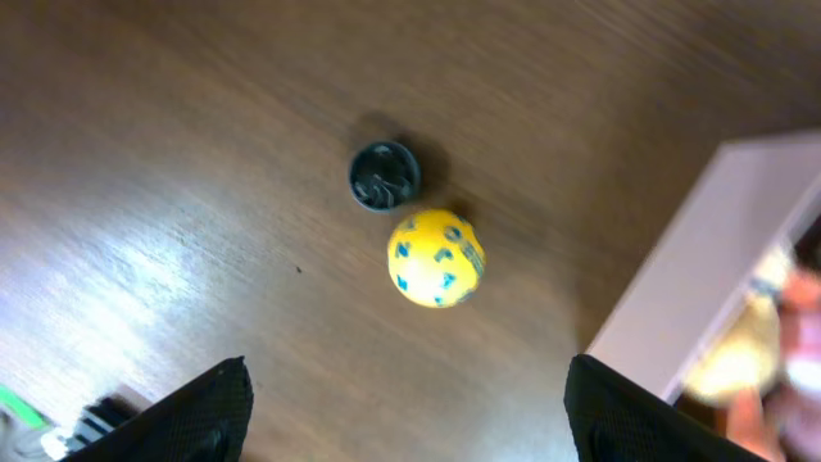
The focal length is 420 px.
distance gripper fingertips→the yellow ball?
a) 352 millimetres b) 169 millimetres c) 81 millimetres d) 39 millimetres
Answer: b
